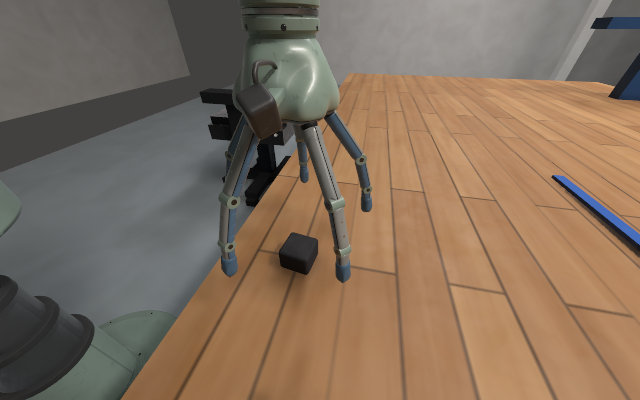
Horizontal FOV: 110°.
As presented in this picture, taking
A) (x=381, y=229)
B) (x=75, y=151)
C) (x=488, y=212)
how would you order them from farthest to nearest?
(x=75, y=151), (x=488, y=212), (x=381, y=229)

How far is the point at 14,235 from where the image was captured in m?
1.443

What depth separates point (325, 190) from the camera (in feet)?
0.632

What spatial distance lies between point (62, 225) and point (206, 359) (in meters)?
2.052

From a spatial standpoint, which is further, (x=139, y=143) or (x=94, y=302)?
(x=139, y=143)

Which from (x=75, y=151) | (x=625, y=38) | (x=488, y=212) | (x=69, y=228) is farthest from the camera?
(x=625, y=38)

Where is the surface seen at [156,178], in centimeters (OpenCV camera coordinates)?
(-143.9, -18.9, 199.2)

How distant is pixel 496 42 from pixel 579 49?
141.3cm

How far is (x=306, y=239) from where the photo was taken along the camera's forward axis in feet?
1.075

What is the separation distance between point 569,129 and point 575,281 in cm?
78.8

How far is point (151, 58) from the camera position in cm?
516.3

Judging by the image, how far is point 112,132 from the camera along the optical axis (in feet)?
9.383

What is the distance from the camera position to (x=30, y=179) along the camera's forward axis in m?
1.973

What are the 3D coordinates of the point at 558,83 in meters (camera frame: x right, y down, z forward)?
(1.533, -0.749, 1.456)

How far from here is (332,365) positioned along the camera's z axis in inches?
9.25

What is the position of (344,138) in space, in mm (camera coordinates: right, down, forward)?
(26, -66, 243)

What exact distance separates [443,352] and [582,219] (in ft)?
1.345

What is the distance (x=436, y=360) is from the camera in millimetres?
239

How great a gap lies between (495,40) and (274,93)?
6.075m

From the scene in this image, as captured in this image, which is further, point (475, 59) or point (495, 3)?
point (475, 59)

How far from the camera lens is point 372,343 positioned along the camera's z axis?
0.825 feet

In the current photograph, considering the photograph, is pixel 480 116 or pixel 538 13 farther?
pixel 538 13

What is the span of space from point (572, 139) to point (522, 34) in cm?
533.2
